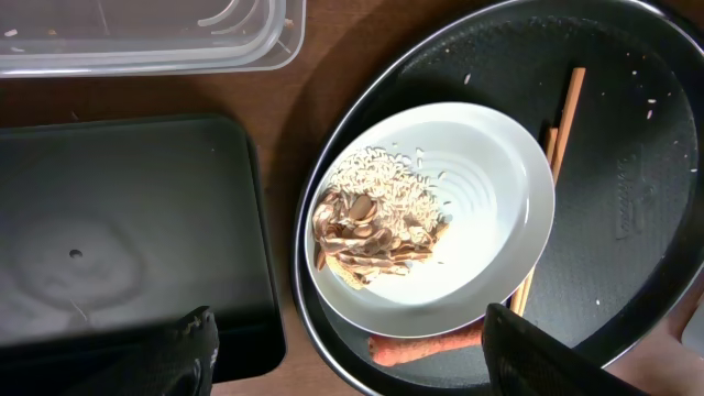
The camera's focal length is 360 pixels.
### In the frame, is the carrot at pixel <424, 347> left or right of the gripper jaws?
right

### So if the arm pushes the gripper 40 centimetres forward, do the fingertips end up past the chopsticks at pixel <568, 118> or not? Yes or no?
Yes.

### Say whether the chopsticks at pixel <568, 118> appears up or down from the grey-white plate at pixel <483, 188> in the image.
up

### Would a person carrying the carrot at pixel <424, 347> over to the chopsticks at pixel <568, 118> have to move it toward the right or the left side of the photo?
right

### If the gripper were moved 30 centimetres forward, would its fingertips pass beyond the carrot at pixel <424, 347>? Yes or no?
Yes.

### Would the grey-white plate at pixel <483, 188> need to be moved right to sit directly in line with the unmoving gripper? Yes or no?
No.

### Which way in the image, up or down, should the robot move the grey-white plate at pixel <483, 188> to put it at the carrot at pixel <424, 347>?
down

